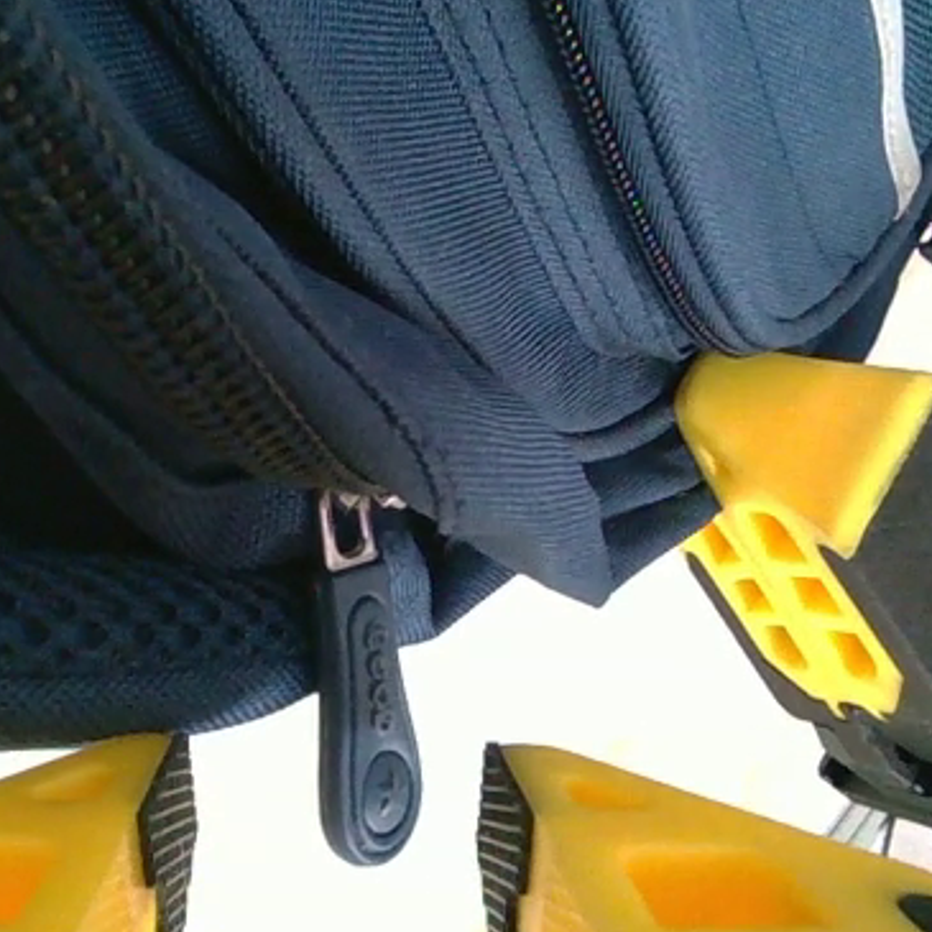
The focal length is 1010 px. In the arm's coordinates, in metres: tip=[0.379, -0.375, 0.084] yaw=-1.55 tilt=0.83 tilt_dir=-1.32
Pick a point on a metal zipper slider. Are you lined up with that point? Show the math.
Metal zipper slider: at (366, 734)
Where the gripper would land if lowered straight down: (254, 738)
Error right in the picture ≈ 0.009 m
Error up in the picture ≈ -0.001 m
Picture right, in the arm's axes = (cos(yaw), sin(yaw)) = (cos(-1.55), sin(-1.55)) = (0.021, -1.000)
Picture up, in the arm's axes = (-sin(yaw), cos(yaw)) = (1.000, 0.021)
Move = error right × picture right + error up × picture up = 0.009 × (0.021, -1.000) + (-0.001) × (1.000, 0.021) = (-0.001, -0.009) m
Goal = tip + move = (0.379, -0.375) + (-0.001, -0.009) = (0.378, -0.384) m
Length of the move = √((-0.001)² + (-0.009)²) = 0.009 m
Lined up (within 0.02 m)? 0.009 < 0.02, so yes
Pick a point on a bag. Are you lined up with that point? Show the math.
Bag: at (134, 248)
Where the gripper would land if lowered straight down: (254, 738)
Error right in the picture ≈ -0.013 m
Error up in the picture ≈ 0.050 m
Picture right, in the arm's axes = (cos(yaw), sin(yaw)) = (cos(-1.55), sin(-1.55)) = (0.021, -1.000)
Picture up, in the arm's axes = (-sin(yaw), cos(yaw)) = (1.000, 0.021)
Move = error right × picture right + error up × picture up = -0.013 × (0.021, -1.000) + 0.050 × (1.000, 0.021) = (0.050, 0.014) m
Goal = tip + move = (0.379, -0.375) + (0.050, 0.014) = (0.429, -0.361) m
Length of the move = √(0.050² + 0.014²) = 0.052 m
Lined up (within 0.02 m)? 0.052 ≥ 0.02, so no
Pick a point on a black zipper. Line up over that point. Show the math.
Black zipper: at (560, 29)
Where the gripper would land if lowered straight down: (254, 738)
Error right in the picture ≈ 0.034 m
Error up in the picture ≈ 0.069 m
Picture right, in the arm's axes = (cos(yaw), sin(yaw)) = (cos(-1.55), sin(-1.55)) = (0.021, -1.000)
Picture up, in the arm's axes = (-sin(yaw), cos(yaw)) = (1.000, 0.021)
Move = error right × picture right + error up × picture up = 0.034 × (0.021, -1.000) + 0.069 × (1.000, 0.021) = (0.070, -0.033) m
Goal = tip + move = (0.379, -0.375) + (0.070, -0.033) = (0.449, -0.408) m
Length of the move = √(0.070² + (-0.033)²) = 0.077 m
Lined up before moving (within 0.02 m)? 0.077 ≥ 0.02, so no
